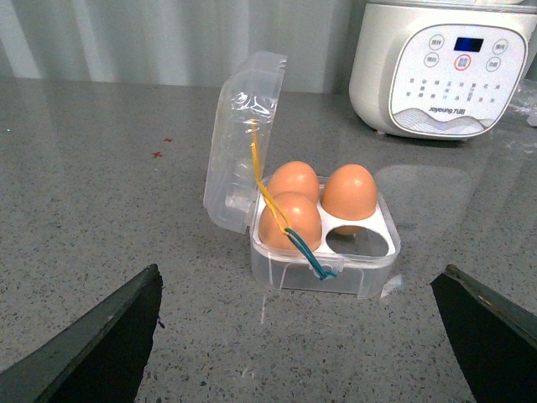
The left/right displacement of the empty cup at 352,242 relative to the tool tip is 58 millimeters right.
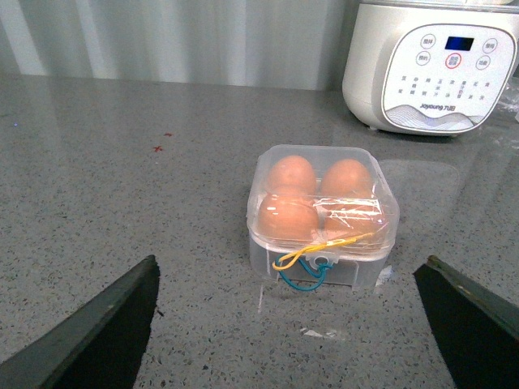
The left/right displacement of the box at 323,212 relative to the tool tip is 33 millimeters right.
